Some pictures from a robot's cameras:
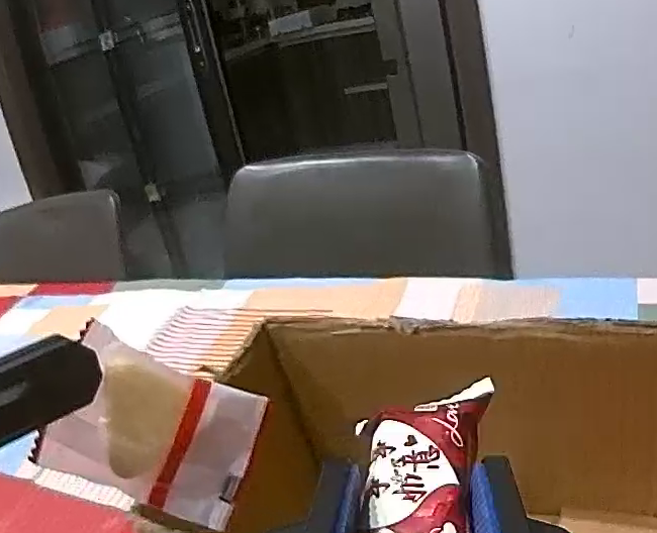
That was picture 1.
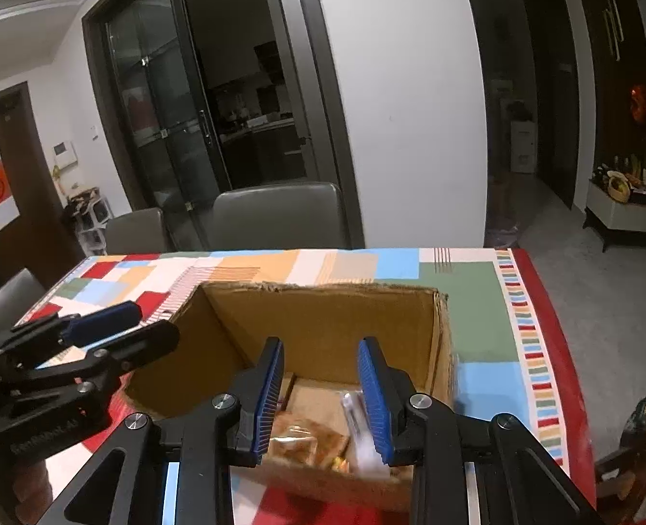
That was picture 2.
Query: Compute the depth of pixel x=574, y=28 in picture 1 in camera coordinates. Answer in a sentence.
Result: It's roughly 113.6 cm from the lens.
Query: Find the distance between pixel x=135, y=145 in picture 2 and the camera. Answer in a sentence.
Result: Its depth is about 159.2 cm.
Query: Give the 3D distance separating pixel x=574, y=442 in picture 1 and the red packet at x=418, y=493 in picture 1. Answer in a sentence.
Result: They're about 23.1 cm apart.
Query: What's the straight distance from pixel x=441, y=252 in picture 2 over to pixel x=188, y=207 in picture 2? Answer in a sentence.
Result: They're about 168.7 cm apart.
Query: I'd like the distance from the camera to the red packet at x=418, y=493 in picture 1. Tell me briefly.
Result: Maybe 11.1 cm.
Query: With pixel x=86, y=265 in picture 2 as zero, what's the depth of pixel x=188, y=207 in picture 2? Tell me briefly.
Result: 89.3 cm, approximately.
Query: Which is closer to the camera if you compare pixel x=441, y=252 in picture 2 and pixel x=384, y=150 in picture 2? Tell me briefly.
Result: Pixel x=441, y=252 in picture 2, by the look of it.
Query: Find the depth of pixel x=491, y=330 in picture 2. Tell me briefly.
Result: Estimated at 34.4 cm.
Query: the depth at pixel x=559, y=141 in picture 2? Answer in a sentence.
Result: The depth is 192.3 cm.
